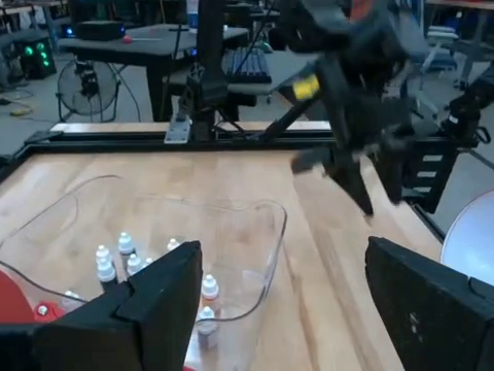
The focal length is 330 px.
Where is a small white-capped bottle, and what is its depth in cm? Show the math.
Position in the image: (207, 326)
Edges: (207, 306), (207, 349)
Span in the image = 349 − 306 = 43 px
Actual span ≈ 4.4 cm
Distance = focal length × actual span ÷ span in the image = 330 × 4.4 ÷ 43 = 33.8 cm
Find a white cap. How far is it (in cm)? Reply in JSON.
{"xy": [209, 283], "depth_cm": 36.8}
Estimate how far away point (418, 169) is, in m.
0.790
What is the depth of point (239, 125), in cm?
83.0
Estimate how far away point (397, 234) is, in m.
0.498
